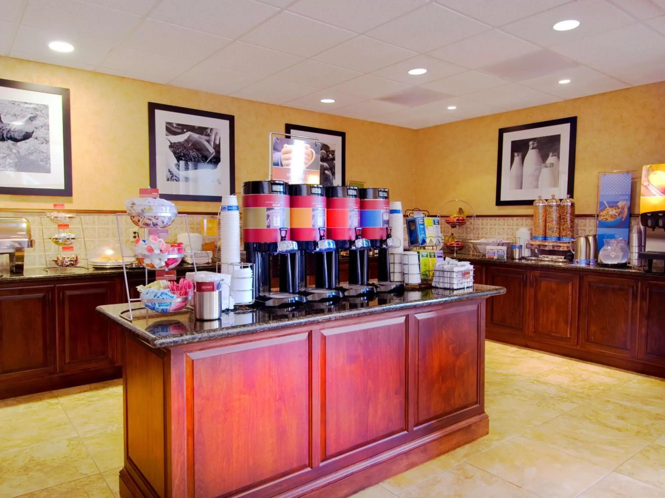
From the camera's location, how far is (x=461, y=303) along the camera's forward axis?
2839 millimetres

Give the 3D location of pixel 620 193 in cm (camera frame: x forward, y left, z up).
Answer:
(493, -291, 57)

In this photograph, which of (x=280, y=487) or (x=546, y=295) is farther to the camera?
(x=546, y=295)

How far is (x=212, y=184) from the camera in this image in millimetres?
5080

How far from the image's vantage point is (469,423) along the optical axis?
2.93m

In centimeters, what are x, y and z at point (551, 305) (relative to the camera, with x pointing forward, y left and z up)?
(487, -219, -57)

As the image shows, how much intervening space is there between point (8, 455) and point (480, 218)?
5.45 m

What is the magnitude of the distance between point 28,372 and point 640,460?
4.13 metres

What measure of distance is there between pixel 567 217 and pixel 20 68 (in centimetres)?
540

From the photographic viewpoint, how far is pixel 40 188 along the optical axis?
4.11m

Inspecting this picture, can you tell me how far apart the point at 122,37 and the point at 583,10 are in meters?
3.19

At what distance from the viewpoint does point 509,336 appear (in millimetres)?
5321

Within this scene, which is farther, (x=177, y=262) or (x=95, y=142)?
(x=95, y=142)

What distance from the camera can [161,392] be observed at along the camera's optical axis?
1856 mm

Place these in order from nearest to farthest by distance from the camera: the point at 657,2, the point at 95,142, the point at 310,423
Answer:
the point at 310,423, the point at 657,2, the point at 95,142

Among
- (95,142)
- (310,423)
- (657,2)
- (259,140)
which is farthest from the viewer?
(259,140)

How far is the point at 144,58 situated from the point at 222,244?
2568 millimetres

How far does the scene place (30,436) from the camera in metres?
2.96

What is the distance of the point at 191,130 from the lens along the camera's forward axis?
4912mm

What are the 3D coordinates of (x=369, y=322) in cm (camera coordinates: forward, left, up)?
(241, -18, -36)

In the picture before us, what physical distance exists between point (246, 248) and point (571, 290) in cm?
359

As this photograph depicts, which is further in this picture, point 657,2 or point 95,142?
point 95,142

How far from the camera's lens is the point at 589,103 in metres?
5.20
